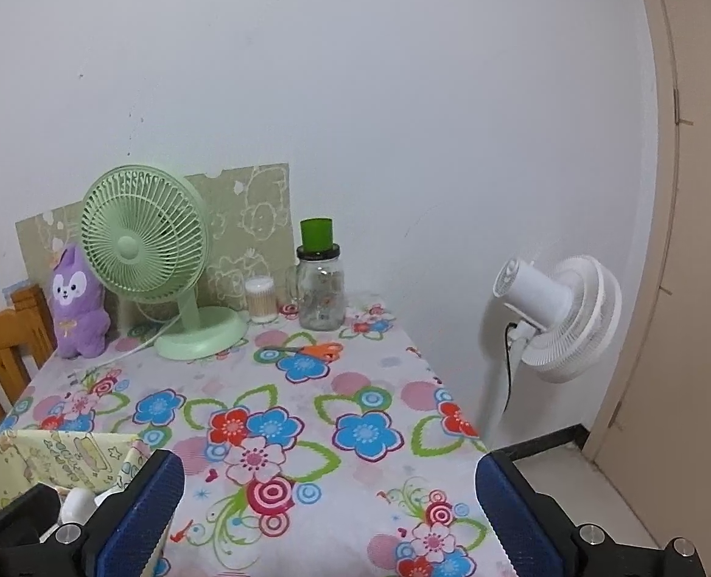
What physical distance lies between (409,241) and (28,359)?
921 mm

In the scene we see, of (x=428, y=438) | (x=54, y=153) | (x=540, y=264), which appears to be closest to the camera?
(x=428, y=438)

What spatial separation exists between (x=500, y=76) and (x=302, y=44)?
414mm

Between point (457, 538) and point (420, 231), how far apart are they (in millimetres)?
609

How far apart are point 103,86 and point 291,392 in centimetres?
65.6

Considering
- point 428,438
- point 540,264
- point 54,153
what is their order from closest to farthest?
1. point 428,438
2. point 54,153
3. point 540,264

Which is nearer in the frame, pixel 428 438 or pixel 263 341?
pixel 428 438

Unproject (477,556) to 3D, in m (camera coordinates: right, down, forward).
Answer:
(0.111, 0.223, 0.248)

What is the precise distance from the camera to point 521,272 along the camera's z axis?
2.233 ft

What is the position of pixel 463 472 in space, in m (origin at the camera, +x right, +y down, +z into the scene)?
(0.116, 0.185, 0.343)

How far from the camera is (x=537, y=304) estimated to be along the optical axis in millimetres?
688

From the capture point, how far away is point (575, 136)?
76.7 centimetres

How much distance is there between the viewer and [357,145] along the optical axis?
2.239 ft

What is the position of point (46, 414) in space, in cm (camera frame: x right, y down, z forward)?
(-47.7, 17.4, 40.8)

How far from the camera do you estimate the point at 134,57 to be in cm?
50.9

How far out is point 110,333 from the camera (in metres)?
0.65

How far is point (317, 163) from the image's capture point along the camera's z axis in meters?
0.68

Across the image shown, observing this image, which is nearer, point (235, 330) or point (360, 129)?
point (235, 330)

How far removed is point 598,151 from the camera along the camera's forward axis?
794 mm

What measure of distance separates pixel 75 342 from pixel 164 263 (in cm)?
30.2

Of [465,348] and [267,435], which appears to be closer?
[267,435]

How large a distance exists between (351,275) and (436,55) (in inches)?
19.76

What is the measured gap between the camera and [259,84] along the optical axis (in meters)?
0.60
